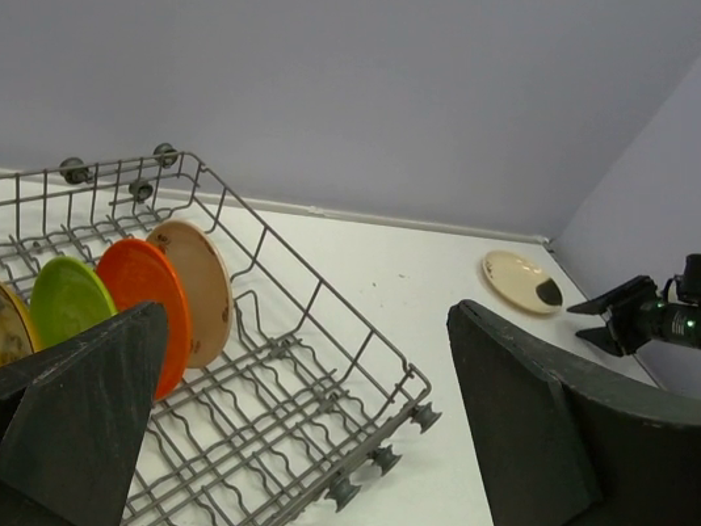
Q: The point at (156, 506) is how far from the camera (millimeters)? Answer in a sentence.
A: The camera is separated from the point at (156, 506) by 421 millimeters.
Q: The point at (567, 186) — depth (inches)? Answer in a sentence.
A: In camera coordinates, the point at (567, 186) has a depth of 39.2 inches.
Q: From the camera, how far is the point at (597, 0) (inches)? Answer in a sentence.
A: The camera sees the point at (597, 0) at a depth of 29.0 inches.
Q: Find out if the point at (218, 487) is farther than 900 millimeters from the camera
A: No
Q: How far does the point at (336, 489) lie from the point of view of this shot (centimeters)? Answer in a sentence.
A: The point at (336, 489) lies at roughly 41.1 centimeters from the camera.
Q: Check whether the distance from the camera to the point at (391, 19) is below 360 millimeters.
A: No
